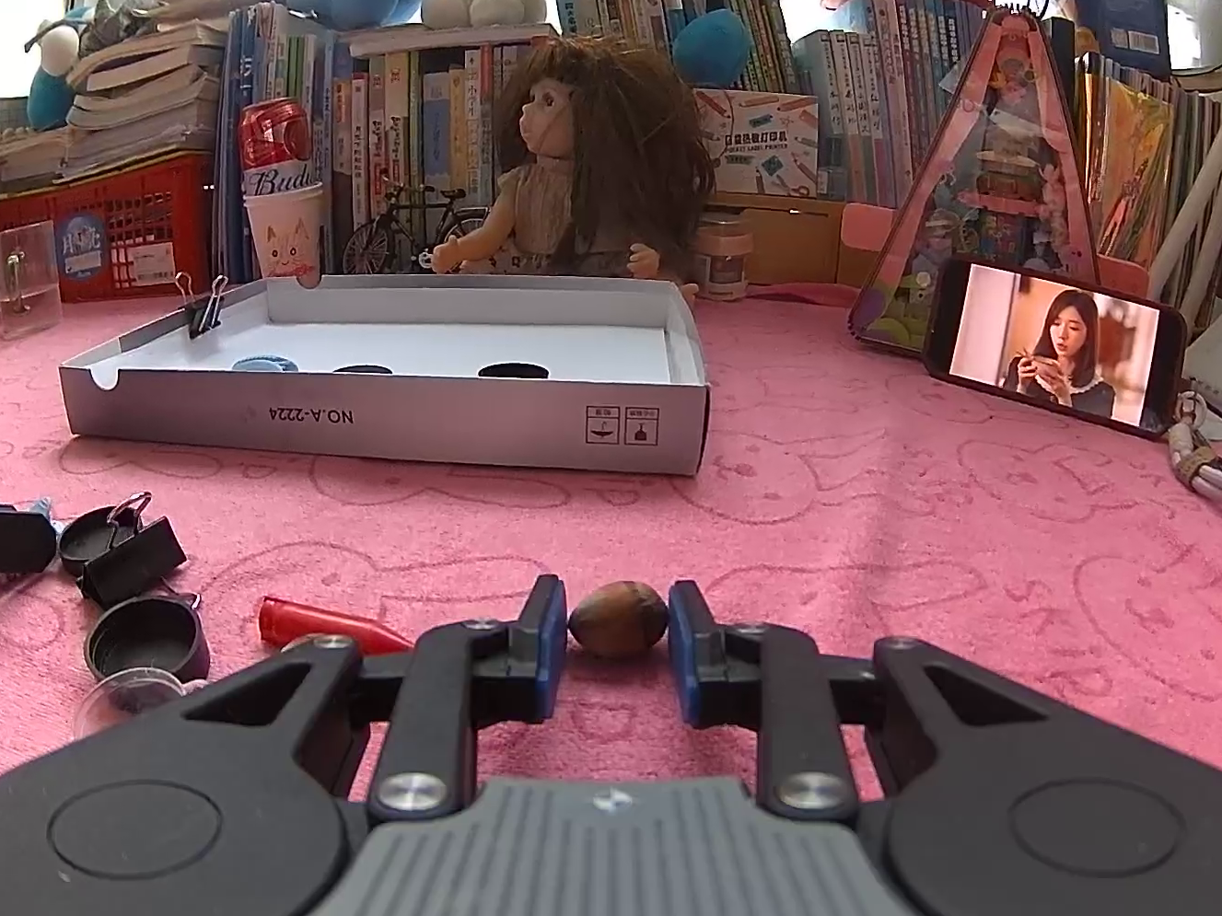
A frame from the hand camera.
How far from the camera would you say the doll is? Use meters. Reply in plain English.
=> Approximately 0.504 metres.
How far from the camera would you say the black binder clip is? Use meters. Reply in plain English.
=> Approximately 0.164 metres.
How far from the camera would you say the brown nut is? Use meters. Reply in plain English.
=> Approximately 0.144 metres.
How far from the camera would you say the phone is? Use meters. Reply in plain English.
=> Approximately 0.349 metres.
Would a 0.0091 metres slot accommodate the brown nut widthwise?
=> No
